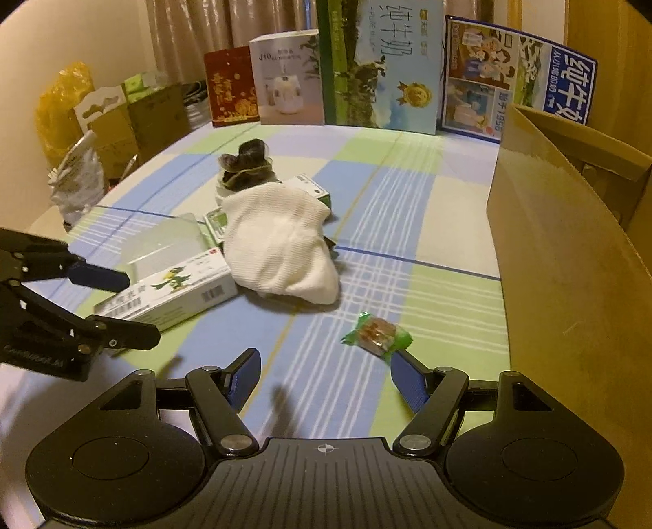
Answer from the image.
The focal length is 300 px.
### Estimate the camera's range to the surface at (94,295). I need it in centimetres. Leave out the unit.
24.6

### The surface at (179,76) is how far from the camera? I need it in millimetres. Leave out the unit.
1377

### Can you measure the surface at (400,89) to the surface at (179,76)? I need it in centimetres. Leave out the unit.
167.0

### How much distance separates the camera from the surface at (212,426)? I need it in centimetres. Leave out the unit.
6.2

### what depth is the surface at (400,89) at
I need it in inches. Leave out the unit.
16.4

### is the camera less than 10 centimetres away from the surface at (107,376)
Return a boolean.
false

